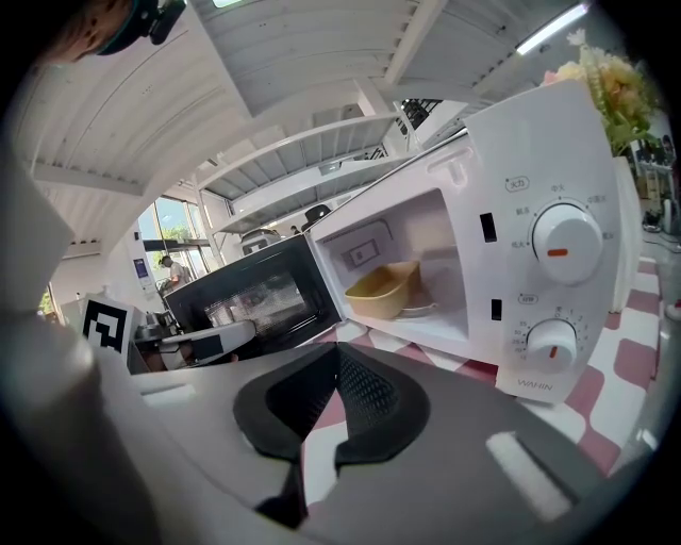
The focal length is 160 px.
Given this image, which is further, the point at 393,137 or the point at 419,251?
the point at 393,137

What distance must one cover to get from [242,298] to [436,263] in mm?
485

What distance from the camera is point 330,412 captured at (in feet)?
0.597

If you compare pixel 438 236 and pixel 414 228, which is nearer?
pixel 438 236

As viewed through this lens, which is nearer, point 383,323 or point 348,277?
point 383,323

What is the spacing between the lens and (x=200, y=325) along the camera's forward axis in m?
0.277

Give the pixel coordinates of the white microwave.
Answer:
(531, 161)

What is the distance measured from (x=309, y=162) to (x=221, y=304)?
1753 millimetres

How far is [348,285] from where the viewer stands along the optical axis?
1.391ft

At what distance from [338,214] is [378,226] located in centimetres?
25.8

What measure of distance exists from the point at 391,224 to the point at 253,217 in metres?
1.221

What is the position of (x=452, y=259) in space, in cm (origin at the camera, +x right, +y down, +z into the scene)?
(30.2, -2.4, 37.6)

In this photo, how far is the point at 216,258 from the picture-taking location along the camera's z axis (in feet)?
3.598

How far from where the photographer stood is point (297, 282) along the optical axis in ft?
1.197

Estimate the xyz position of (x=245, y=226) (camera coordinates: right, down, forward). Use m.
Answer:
(-0.893, -0.399, 1.374)

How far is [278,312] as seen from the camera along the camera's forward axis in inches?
13.87

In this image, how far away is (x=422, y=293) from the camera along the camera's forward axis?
295 millimetres

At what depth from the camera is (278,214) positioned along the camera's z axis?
5.056ft
